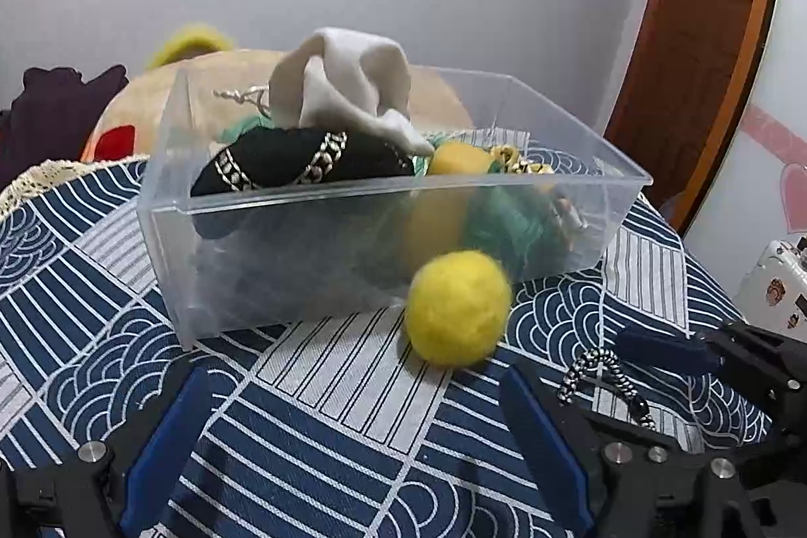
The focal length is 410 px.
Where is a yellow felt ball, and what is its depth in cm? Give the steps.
Position in the image: (457, 312)
Edges: (447, 366), (468, 250)
Span in the image = sqrt((468 - 447)^2 + (366 - 250)^2) = 118 px
Physical span: about 4.7 cm
Depth = focal length * physical span / span in the image = 410 * 4.7 / 118 = 16.3 cm
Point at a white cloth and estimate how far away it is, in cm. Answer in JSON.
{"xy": [342, 82], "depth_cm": 14.4}
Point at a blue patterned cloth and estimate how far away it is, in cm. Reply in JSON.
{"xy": [357, 529], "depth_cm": 11.9}
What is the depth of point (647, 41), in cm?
155.6
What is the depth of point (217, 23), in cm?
122.2
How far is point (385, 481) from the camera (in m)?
0.133
